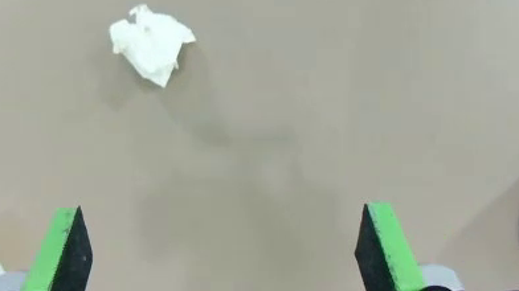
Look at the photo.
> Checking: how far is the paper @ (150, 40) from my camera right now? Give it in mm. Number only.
388
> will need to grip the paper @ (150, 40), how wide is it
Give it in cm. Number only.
5.9
